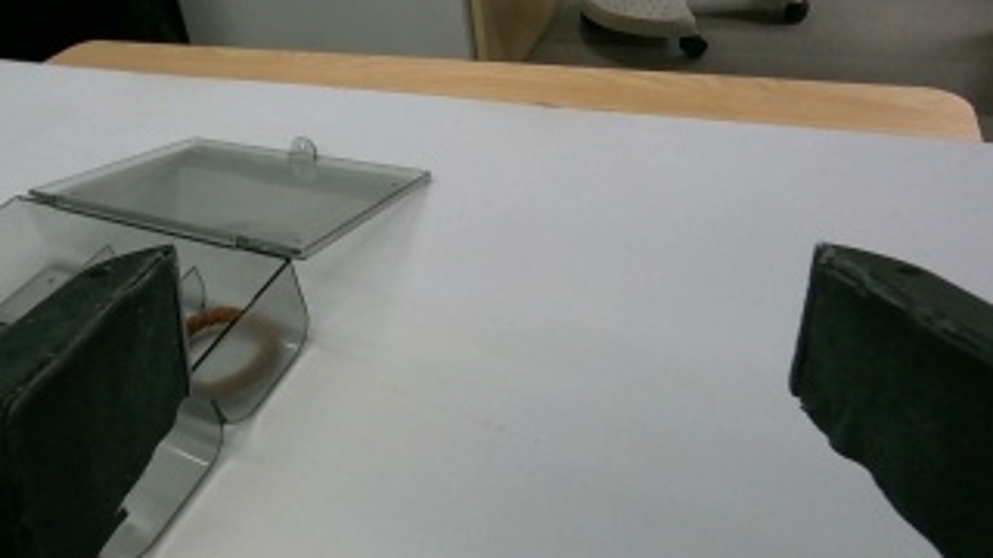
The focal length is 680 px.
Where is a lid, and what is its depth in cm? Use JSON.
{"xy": [240, 196], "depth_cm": 39.7}
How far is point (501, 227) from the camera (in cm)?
34.4
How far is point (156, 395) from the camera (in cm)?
8.1
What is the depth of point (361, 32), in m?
1.663
